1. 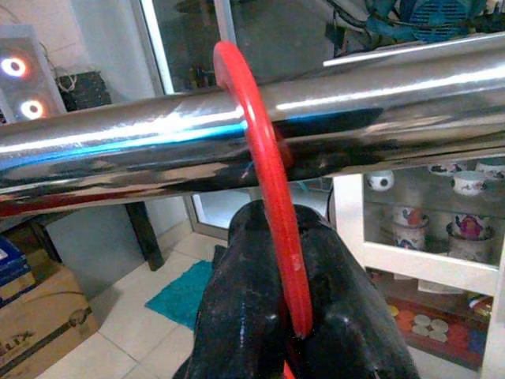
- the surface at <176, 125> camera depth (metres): 0.090
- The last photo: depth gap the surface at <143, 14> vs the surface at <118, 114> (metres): 1.169
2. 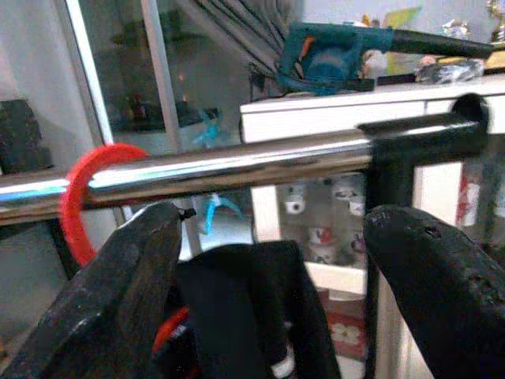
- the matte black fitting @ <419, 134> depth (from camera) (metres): 0.142
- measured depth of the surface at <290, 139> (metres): 0.145
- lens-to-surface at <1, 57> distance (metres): 1.139
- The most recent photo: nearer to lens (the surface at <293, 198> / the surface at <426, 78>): surface at <426, 78>
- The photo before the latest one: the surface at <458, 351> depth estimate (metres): 0.770
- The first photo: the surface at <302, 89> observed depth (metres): 0.085
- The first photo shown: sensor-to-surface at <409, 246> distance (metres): 0.769
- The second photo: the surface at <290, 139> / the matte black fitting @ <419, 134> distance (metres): 0.057
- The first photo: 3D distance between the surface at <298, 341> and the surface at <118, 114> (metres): 0.081
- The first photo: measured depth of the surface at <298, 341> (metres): 0.059
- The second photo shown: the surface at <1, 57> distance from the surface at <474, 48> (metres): 1.468
